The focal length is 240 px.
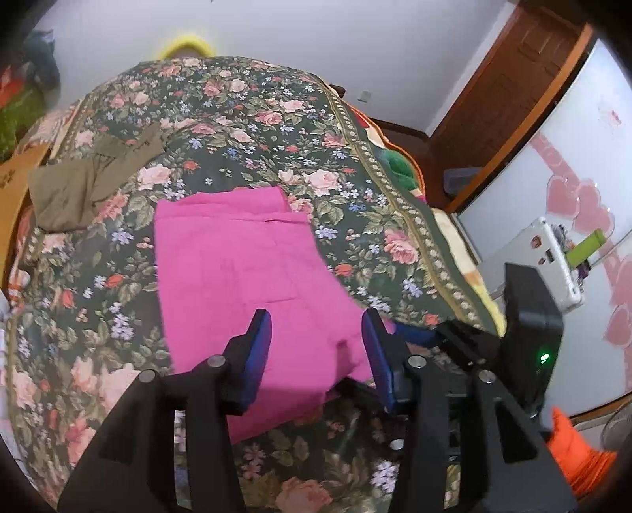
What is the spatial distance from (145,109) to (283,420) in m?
0.660

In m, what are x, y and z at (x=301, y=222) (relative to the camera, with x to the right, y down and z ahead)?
(-0.018, -0.037, 0.282)

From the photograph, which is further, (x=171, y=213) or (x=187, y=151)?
(x=187, y=151)

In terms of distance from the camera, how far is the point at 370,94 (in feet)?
5.030

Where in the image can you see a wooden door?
[514, 79]

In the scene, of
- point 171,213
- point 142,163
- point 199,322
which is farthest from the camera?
point 142,163

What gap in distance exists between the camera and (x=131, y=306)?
0.164 metres

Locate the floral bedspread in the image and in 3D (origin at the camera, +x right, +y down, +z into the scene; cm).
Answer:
[245,130], at (-13.4, -23.2, 39.9)

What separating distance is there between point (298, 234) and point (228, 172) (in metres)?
0.151

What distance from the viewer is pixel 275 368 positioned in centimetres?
14.8

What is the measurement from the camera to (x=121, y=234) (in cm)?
20.8

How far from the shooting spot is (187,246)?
206mm

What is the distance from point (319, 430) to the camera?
0.129 m

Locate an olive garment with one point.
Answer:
(79, 186)

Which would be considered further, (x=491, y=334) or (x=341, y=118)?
(x=341, y=118)

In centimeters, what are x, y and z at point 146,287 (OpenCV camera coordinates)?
(-15.7, 3.0, 18.3)

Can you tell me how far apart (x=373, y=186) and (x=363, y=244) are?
126 millimetres

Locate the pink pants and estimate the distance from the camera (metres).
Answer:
(245, 268), 0.208 metres

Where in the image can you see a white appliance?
(553,261)

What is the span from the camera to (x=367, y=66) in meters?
1.294

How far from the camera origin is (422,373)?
2.64 inches

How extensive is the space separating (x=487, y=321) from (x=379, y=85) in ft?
6.025
